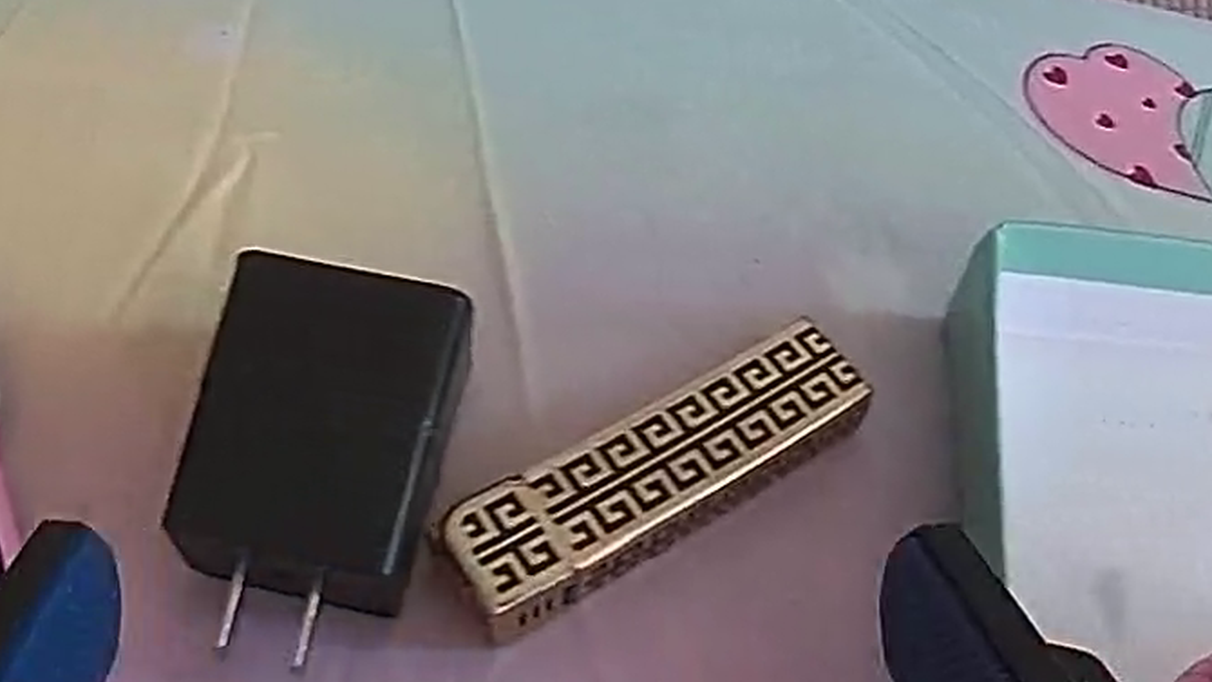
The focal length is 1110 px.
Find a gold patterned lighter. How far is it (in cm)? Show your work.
Location: (563, 527)
Edge pixels: (626, 420), (691, 529)
Size in the image = sqrt((691 - 626)**2 + (529 - 420)**2) = 127 px
Real size ~ 2.1 cm
Distance = focal length * real size / size in the image = 1110 * 2.1 / 127 = 18.4 cm
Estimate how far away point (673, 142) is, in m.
0.246
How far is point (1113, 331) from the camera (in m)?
0.207
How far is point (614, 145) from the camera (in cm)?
24.4
